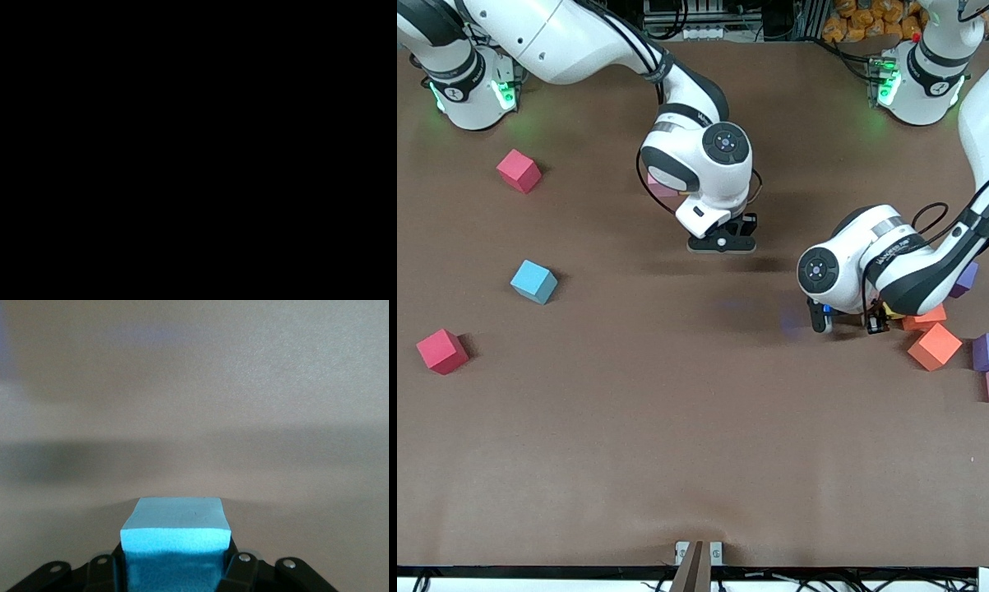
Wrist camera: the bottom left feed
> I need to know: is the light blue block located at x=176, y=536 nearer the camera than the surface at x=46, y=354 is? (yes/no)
yes
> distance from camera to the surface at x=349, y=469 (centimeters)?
The surface at x=349, y=469 sits about 17.7 centimeters away.
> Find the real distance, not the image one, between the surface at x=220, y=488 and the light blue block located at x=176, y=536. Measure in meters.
Close to 0.065 meters.
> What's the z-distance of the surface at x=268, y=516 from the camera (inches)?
Around 7.2 inches.
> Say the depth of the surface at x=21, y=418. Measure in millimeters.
171 millimeters, roughly.
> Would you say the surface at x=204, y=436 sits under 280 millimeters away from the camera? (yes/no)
yes
